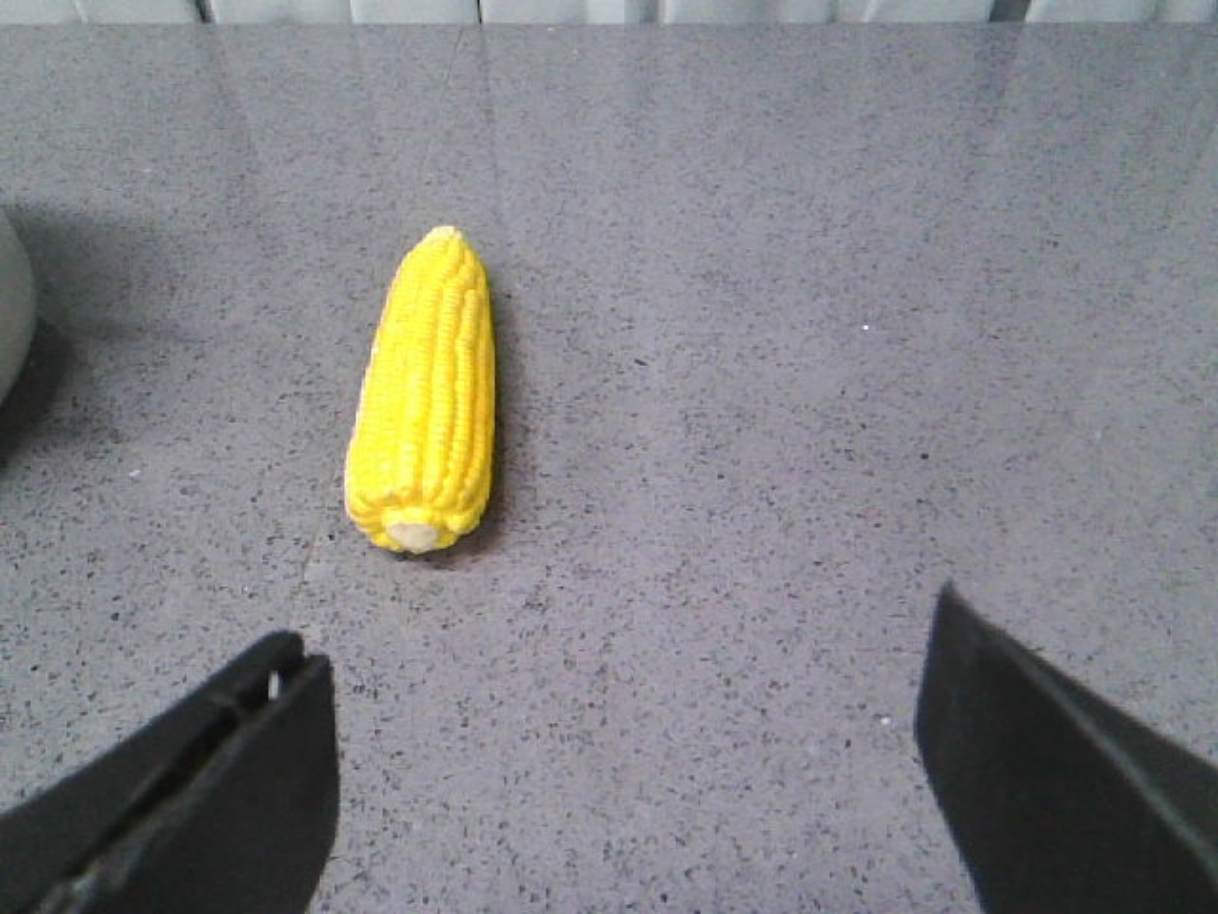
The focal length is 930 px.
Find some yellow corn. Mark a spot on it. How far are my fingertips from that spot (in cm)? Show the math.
Where the fingertips would meet: at (627, 692), depth ≈ 11.7 cm
Yellow corn: at (425, 423), depth ≈ 33.2 cm
Forward = object depth - fingertip depth = 33.2 - 11.7 = 21.5 cm
Right of the fingertips ≈ -6.6 cm
Down from the fingertips ≈ -3.6 cm
Straight-line distance = √(forward² + right² + down²) = √(21.5² + (-6.6)² + (-3.6)²) = 22.8 cm
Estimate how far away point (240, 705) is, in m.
0.093
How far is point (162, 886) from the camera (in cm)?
7.7
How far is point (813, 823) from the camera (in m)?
0.277
